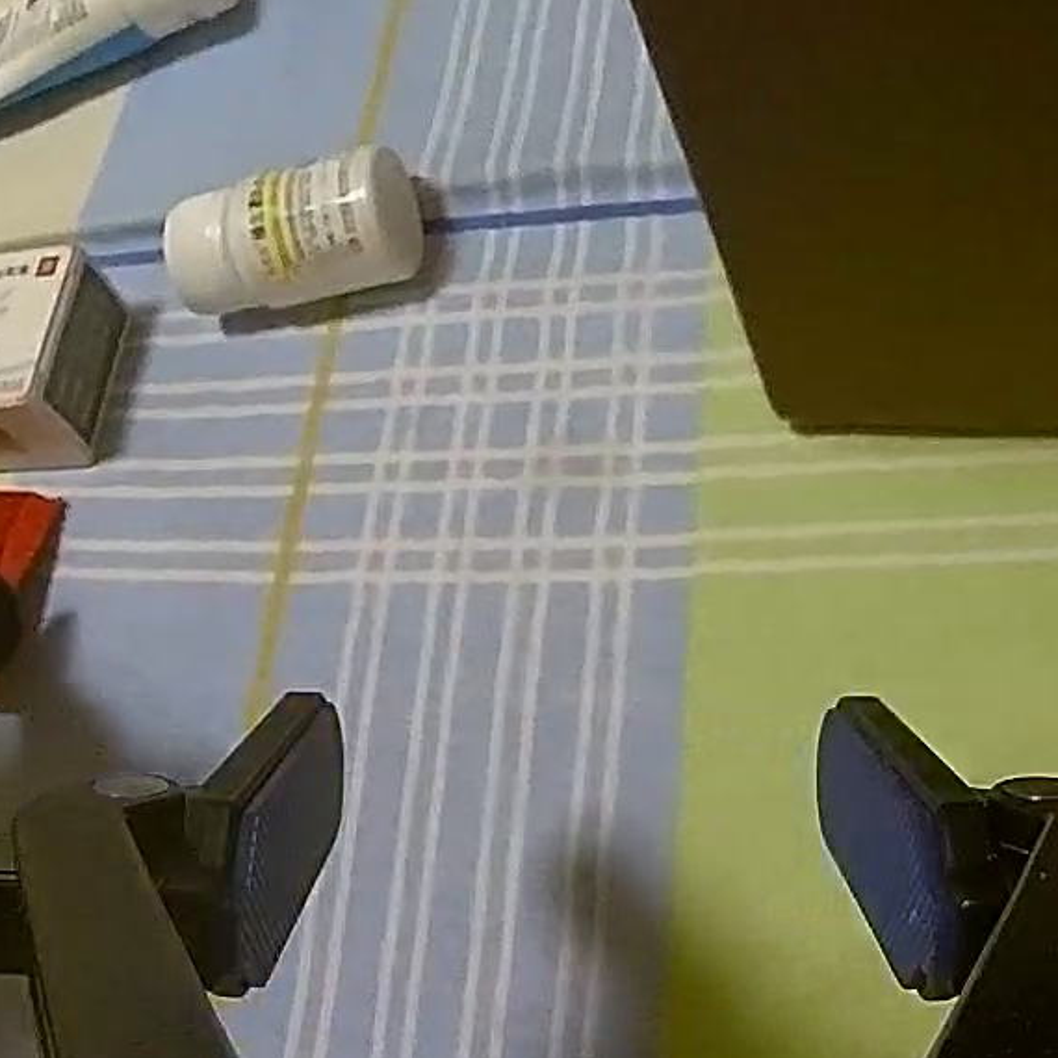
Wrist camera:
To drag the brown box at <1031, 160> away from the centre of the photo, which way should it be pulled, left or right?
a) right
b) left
a) right
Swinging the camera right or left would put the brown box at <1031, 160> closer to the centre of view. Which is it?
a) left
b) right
b) right
